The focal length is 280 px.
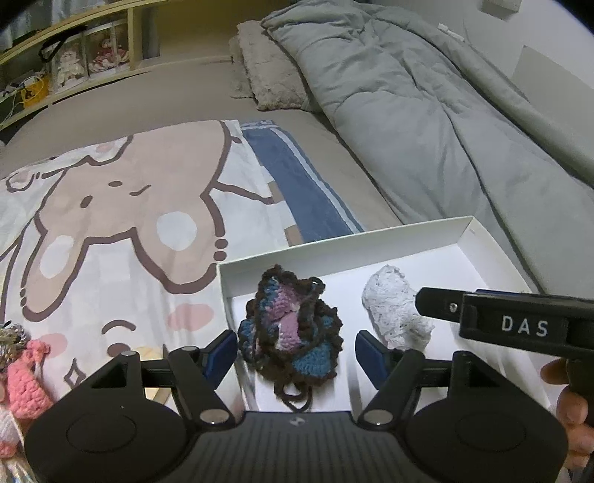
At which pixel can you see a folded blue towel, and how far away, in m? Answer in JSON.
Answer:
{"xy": [297, 185], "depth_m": 0.358}

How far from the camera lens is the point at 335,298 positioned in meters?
0.261

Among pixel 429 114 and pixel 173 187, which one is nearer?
pixel 173 187

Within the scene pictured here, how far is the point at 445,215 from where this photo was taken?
339mm

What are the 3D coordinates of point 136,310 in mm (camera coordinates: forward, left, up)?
(230, 152, -38)

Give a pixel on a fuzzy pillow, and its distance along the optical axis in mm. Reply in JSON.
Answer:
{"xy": [267, 66], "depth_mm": 537}

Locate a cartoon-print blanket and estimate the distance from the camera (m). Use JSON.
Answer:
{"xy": [122, 208], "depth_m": 0.300}

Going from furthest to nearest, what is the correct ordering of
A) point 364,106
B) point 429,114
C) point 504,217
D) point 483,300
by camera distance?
point 364,106, point 429,114, point 504,217, point 483,300

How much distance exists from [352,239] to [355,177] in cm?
22.2

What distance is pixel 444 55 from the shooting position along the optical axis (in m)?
0.461

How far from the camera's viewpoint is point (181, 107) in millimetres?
525

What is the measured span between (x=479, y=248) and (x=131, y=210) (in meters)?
0.447

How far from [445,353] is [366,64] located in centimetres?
55.4

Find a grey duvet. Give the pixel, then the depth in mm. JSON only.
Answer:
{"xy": [427, 111], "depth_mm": 387}

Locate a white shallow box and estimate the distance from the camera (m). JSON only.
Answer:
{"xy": [334, 250], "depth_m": 0.254}

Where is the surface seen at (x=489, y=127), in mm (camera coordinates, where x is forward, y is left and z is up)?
(321, -312, 232)

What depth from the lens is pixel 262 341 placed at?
191 mm

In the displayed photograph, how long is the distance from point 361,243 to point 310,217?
8.9 cm

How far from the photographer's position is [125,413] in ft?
0.175

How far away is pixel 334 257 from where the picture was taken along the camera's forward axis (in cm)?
25.9

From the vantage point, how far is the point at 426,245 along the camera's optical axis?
30.7 centimetres

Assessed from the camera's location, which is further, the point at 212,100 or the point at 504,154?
the point at 212,100
